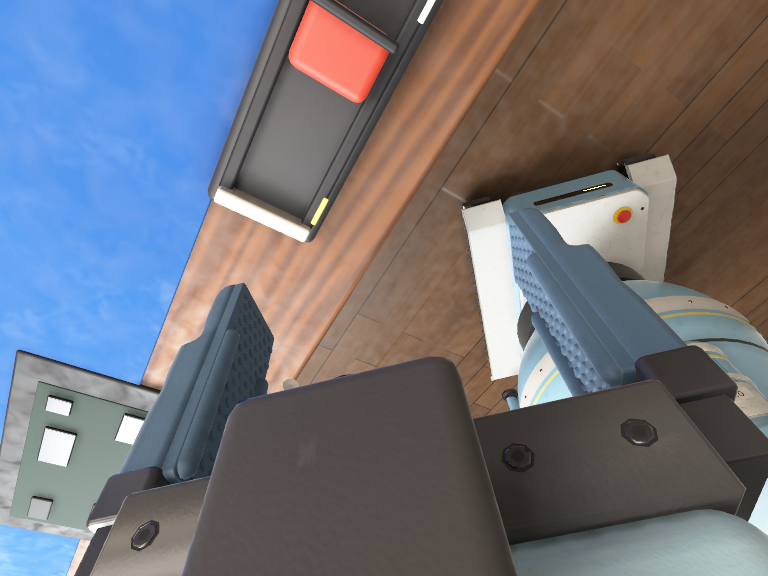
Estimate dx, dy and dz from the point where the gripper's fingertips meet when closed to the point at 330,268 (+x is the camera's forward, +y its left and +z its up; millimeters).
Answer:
(328, 60, 19)

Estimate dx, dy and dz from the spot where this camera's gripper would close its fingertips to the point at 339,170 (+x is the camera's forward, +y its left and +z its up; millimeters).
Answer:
(230, 39, 103)

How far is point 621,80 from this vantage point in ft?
3.584

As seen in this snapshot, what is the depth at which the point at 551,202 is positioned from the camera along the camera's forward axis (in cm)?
108.4

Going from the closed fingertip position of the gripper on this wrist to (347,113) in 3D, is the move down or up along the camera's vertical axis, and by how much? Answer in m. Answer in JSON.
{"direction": "up", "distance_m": 0.146}

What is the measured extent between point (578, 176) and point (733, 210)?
565 mm

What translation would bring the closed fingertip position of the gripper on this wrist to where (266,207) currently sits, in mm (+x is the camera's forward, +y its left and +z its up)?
(244, 109, 72)

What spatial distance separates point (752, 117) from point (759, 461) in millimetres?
1525

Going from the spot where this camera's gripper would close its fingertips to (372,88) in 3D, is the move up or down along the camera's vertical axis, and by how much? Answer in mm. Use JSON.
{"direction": "up", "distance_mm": 160}

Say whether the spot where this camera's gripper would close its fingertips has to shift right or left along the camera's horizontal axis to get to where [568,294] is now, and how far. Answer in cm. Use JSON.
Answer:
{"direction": "right", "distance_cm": 4.6}

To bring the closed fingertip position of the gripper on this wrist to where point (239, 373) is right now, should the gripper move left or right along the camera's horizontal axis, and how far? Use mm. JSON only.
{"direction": "left", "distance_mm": 44}

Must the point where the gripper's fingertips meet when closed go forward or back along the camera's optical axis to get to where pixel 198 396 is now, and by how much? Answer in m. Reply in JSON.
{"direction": "back", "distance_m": 0.048}

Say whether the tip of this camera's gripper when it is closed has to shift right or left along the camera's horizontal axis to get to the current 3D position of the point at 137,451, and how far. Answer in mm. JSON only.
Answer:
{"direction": "left", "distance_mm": 56}

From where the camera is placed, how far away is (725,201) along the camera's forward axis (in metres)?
1.304

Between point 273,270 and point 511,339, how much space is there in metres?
1.050

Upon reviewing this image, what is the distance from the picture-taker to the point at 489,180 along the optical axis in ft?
3.997

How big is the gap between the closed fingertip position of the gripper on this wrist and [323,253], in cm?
32.5

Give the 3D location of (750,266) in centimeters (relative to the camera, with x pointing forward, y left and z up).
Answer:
(144.6, -122.8, 7.2)

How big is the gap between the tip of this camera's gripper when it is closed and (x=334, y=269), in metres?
0.334

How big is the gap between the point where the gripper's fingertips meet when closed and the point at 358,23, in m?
0.223
